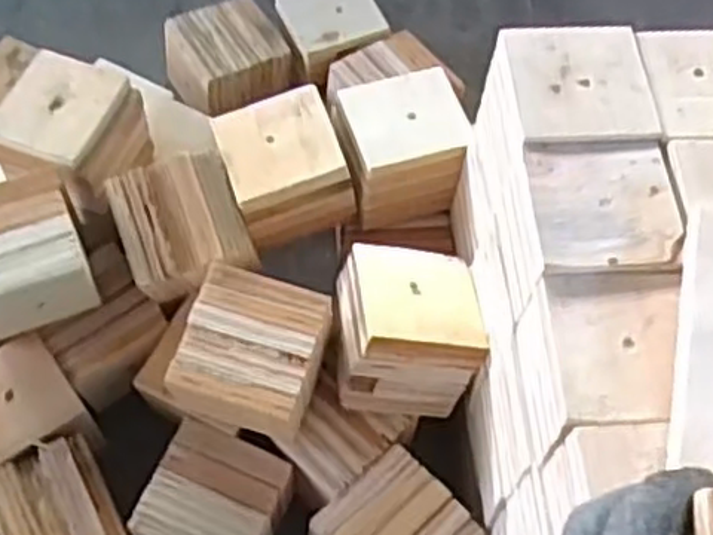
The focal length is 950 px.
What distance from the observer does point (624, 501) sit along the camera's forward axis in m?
0.394

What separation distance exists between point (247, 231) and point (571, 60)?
11.14 inches

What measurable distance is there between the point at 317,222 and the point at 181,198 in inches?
4.71

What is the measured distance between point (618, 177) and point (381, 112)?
23.1 cm

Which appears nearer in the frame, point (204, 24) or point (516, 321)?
point (516, 321)

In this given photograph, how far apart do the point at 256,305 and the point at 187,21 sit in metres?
0.397

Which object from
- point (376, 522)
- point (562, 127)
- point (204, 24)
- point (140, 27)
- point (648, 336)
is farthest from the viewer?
point (140, 27)

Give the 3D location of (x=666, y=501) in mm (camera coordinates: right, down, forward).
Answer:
(126, 95, 390)

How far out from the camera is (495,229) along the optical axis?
66.5 centimetres

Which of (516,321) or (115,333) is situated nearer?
(516,321)

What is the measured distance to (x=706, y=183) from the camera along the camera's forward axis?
592 millimetres

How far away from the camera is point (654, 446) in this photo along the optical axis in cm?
50.6

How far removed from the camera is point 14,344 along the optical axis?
29.40 inches

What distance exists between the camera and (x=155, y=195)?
733mm

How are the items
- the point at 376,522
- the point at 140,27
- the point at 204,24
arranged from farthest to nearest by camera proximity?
the point at 140,27
the point at 204,24
the point at 376,522

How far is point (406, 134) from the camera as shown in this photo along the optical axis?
2.495 feet

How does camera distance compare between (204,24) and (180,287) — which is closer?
(180,287)

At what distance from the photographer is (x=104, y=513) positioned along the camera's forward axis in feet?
2.310

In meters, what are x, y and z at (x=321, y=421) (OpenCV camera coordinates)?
(-0.027, 0.118, 0.728)

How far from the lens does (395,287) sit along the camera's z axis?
699 mm

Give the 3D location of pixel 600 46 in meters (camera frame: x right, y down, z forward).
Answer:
(0.163, -0.148, 0.641)

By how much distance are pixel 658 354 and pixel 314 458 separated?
285mm

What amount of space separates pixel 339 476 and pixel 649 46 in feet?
1.233
